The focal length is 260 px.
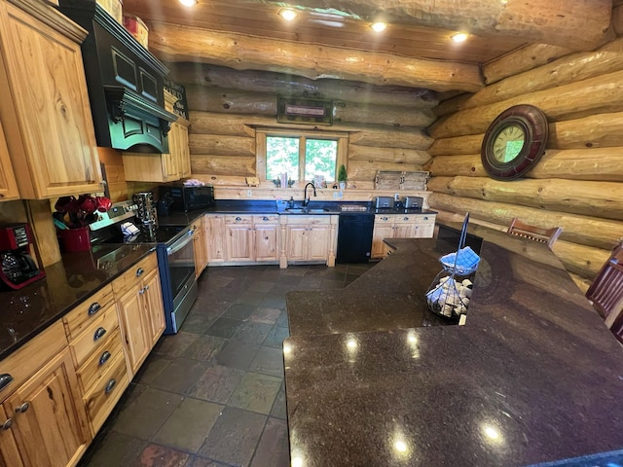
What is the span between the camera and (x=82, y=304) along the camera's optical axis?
1281 millimetres

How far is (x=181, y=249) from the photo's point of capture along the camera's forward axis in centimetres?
253

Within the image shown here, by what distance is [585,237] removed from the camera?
247 cm

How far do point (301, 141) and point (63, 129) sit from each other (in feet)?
10.5

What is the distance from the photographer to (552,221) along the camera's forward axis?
2.74 metres

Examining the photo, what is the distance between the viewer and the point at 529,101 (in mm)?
2932

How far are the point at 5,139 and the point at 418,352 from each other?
79.0 inches

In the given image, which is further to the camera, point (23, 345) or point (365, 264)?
point (365, 264)

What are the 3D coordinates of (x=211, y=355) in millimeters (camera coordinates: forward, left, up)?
(2164, 842, -1031)

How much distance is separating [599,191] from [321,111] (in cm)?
335

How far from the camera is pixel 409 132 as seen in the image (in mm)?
4430

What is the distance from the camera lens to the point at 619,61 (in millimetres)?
2250

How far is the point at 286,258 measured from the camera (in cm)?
396

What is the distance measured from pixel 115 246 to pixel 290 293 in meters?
1.59

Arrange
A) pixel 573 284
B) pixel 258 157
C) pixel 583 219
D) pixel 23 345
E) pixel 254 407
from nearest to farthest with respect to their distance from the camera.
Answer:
1. pixel 23 345
2. pixel 573 284
3. pixel 254 407
4. pixel 583 219
5. pixel 258 157

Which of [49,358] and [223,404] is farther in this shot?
[223,404]

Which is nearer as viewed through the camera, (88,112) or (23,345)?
(23,345)

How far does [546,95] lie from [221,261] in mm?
4451

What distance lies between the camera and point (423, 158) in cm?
457

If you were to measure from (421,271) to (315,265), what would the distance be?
98.3 inches

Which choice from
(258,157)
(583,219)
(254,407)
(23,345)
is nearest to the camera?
(23,345)

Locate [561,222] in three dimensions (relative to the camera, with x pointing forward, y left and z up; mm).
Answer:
(2660, -2590, 116)

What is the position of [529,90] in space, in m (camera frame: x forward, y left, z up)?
(2.98, -2.53, 1.66)
